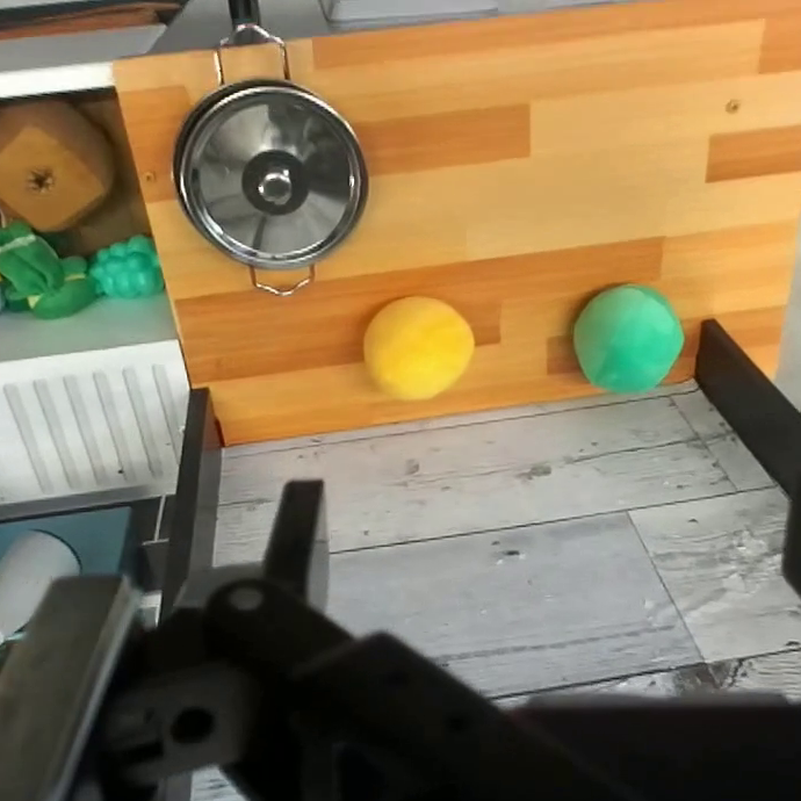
Does a 4.4 cm opening suffice to grasp the green ball at pixel (627, 329) across its width? Answer in JSON.
=> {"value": false}
Does a 10 cm opening suffice to grasp the yellow ball at pixel (420, 340) across its width? Answer in JSON.
=> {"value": true}
